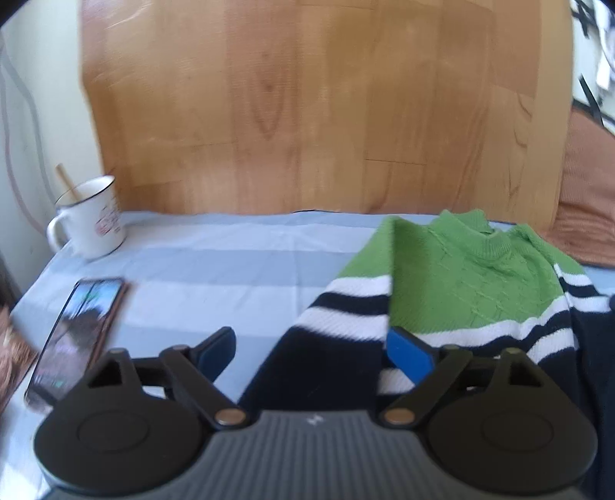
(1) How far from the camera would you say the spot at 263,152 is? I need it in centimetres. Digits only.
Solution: 34.6
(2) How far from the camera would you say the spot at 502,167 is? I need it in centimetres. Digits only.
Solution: 34.1
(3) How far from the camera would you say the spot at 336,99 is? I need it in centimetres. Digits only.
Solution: 30.6
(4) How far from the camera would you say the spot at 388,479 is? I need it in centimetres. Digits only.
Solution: 4.0
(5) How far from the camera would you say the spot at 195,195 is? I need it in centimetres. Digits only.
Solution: 37.5
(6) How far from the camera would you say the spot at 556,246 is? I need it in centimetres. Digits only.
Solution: 33.1
